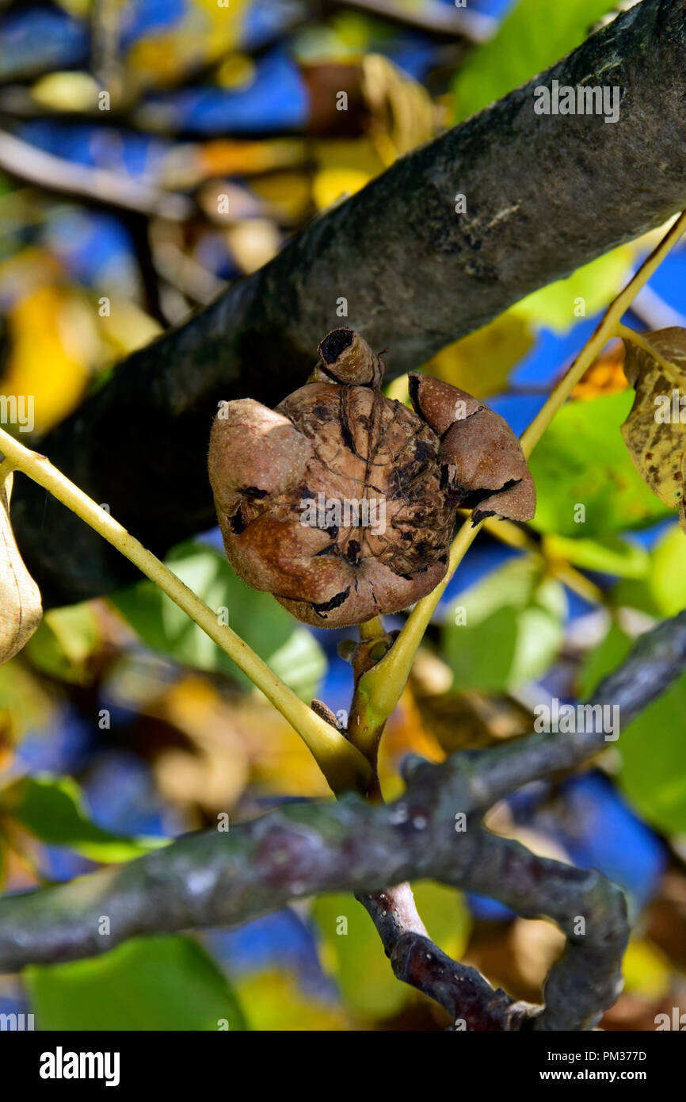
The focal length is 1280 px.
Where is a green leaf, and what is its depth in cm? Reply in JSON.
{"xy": [137, 991], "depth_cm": 28.4}
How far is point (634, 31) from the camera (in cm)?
23.0
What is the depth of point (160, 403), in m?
0.31
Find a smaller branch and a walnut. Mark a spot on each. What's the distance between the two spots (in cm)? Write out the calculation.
Smaller branch: pixel (438, 968), depth ≈ 20.3 cm
Walnut: pixel (358, 486), depth ≈ 20.8 cm
Gap in the image plane ≈ 7.8 cm
Depth gap = 20.8 − 20.3 = 0.5 cm
Total distance = √(gap in the image plane² + depth gap²) = √(7.8² + 0.5²) = 7.8 cm
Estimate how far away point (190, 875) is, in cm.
16.7
